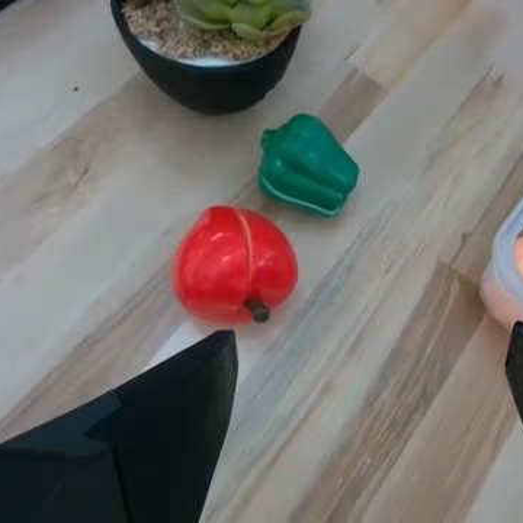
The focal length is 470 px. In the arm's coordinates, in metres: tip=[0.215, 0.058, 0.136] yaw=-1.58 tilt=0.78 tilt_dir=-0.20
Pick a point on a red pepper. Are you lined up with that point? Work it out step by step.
Red pepper: pixel (236, 265)
Going straight down, the gripper lands at: (294, 415)
Error right in the image ≈ -0.035 m
Error up in the image ≈ 0.059 m
Image right, in the arm's axes = (cos(yaw), sin(yaw)) = (cos(-1.58), sin(-1.58)) = (-0.009, -1.000)
Image up, in the arm's axes = (-sin(yaw), cos(yaw)) = (1.000, -0.009)
Move = error right × image right + error up × image up = -0.035 × (-0.009, -1.000) + 0.059 × (1.000, -0.009) = (0.059, 0.034) m
New position = tip + move = (0.215, 0.058) + (0.059, 0.034) = (0.274, 0.092) m
Length of the move = √(0.059² + 0.034²) = 0.068 m
Lined up (within 0.02 m)? 0.068 ≥ 0.02, so no
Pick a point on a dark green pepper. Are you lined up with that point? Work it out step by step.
Dark green pepper: pixel (308, 163)
Going straight down, the gripper lands at: (294, 415)
Error right in the image ≈ -0.001 m
Error up in the image ≈ 0.123 m
Image right, in the arm's axes = (cos(yaw), sin(yaw)) = (cos(-1.58), sin(-1.58)) = (-0.009, -1.000)
Image up, in the arm's axes = (-sin(yaw), cos(yaw)) = (1.000, -0.009)
Move = error right × image right + error up × image up = -0.001 × (-0.009, -1.000) + 0.123 × (1.000, -0.009) = (0.123, 0.000) m
New position = tip + move = (0.215, 0.058) + (0.123, 0.000) = (0.338, 0.058) m
Length of the move = √(0.123² + 0.000²) = 0.123 m
Lined up (within 0.02 m)? 0.123 ≥ 0.02, so no
